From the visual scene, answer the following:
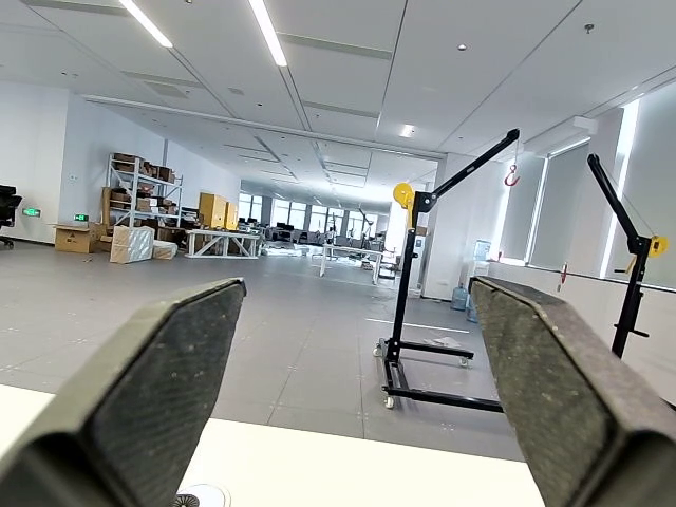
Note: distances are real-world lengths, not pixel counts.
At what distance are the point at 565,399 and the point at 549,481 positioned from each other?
1.8cm

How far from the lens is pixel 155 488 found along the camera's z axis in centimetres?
6.1

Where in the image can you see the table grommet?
(195, 496)

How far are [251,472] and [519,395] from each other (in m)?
0.365

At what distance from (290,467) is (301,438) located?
0.053 meters

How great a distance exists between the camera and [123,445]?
0.053 meters

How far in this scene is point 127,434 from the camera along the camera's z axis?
0.054 metres

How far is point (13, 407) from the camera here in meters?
0.386

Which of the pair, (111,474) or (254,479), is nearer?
(111,474)

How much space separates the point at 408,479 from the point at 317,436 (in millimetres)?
125

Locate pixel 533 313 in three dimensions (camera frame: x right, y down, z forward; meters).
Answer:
(0.041, 0.010, 0.070)

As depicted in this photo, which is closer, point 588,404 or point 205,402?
point 588,404

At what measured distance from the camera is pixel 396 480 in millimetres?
368

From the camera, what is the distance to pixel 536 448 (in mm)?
68

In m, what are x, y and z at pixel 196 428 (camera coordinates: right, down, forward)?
(-0.035, 0.037, 0.074)

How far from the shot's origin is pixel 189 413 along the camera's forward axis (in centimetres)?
7.1

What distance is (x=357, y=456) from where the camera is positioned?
398mm

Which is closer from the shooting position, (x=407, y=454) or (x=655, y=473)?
(x=655, y=473)
